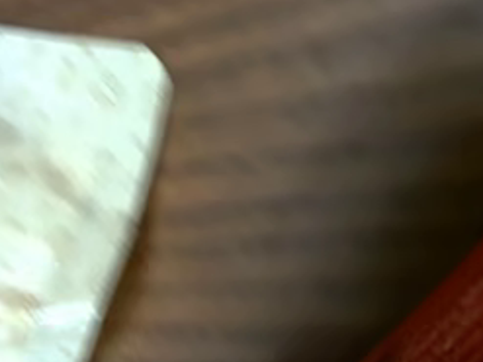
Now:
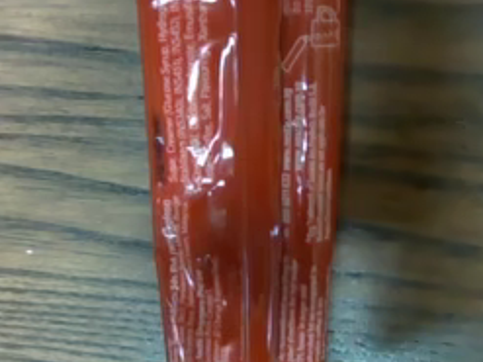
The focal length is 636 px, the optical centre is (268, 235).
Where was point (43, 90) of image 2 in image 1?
out of view
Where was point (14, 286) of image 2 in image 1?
out of view
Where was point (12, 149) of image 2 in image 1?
out of view
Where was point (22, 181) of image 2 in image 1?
out of view
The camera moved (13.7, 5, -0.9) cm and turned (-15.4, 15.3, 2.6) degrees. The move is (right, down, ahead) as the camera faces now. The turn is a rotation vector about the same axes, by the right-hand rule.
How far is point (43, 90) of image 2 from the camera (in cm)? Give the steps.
Match in image 1: out of view, so can't triangulate
Depth by eye ~ 10.3 cm
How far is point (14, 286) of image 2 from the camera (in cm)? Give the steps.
Match in image 1: out of view, so can't triangulate
Depth by eye ~ 11.8 cm
